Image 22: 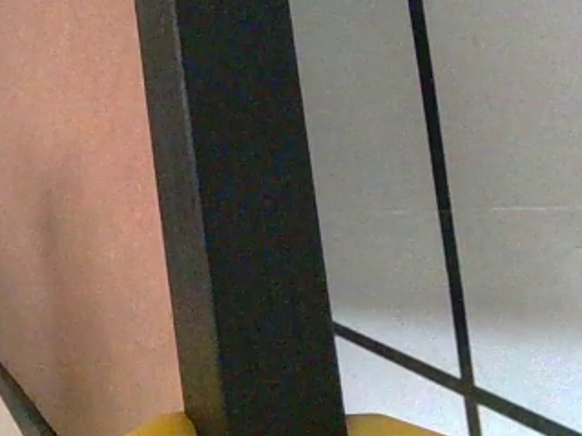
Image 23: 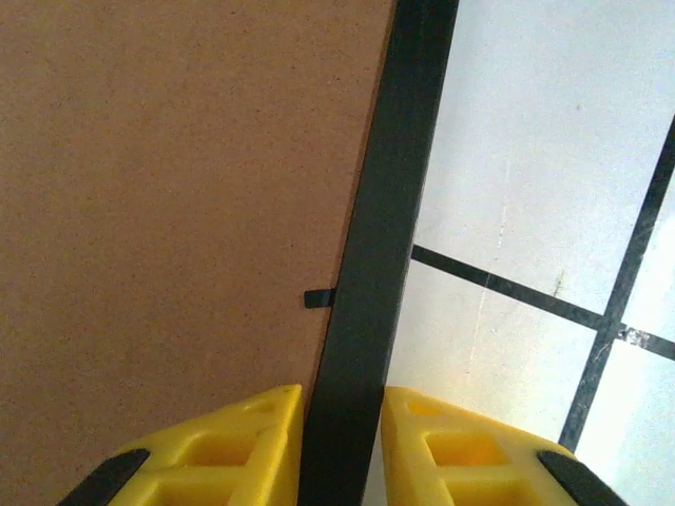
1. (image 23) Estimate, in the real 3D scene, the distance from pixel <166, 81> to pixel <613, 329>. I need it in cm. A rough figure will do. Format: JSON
{"estimate_cm": 14}
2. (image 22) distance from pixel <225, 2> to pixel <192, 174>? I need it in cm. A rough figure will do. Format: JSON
{"estimate_cm": 2}
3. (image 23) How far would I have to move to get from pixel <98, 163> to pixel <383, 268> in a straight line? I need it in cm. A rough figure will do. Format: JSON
{"estimate_cm": 9}
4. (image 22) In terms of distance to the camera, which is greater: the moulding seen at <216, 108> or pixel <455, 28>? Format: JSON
{"estimate": "pixel <455, 28>"}
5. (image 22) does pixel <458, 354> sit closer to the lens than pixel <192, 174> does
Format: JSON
{"estimate": false}
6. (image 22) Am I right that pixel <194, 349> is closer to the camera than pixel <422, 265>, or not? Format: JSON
{"estimate": true}
